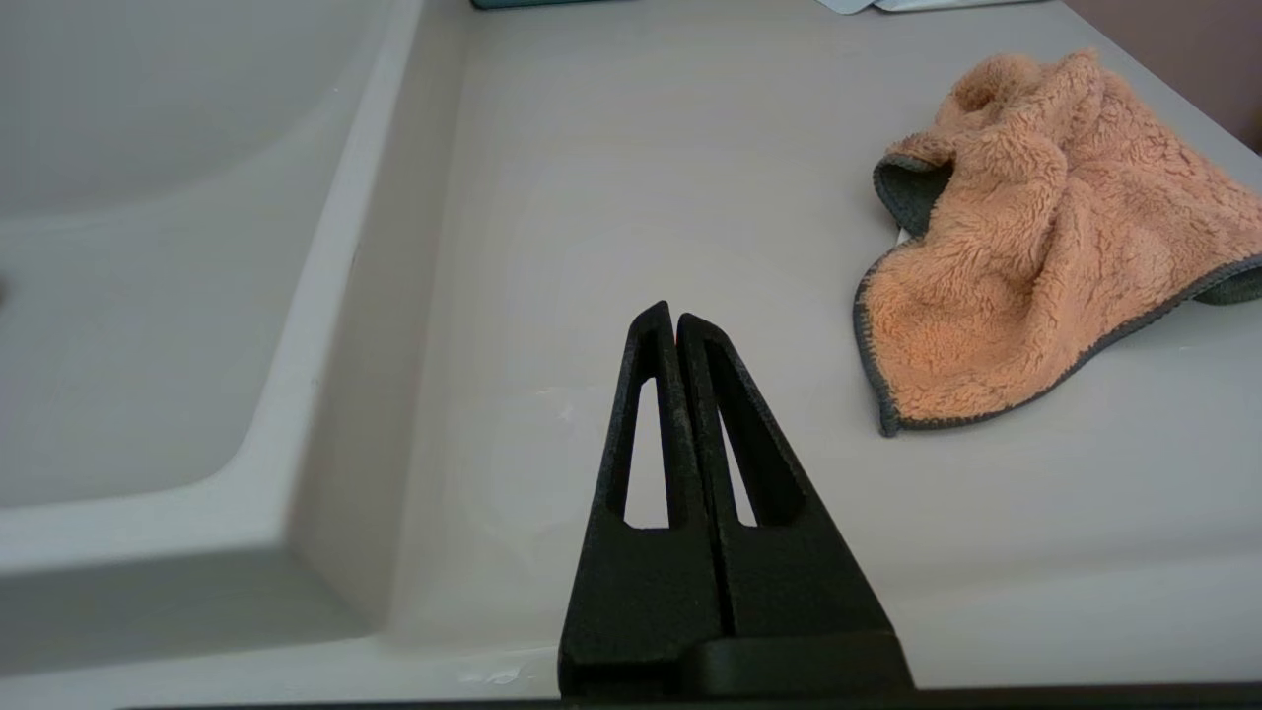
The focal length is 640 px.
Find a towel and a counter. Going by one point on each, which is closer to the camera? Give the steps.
Towel: at (1044, 255), depth ≈ 22.4 cm
Counter: at (612, 177), depth ≈ 29.5 cm
Depths: 22.4 < 29.5
Answer: towel
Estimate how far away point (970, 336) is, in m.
0.225
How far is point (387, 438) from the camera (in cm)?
20.7
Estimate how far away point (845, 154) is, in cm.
29.2
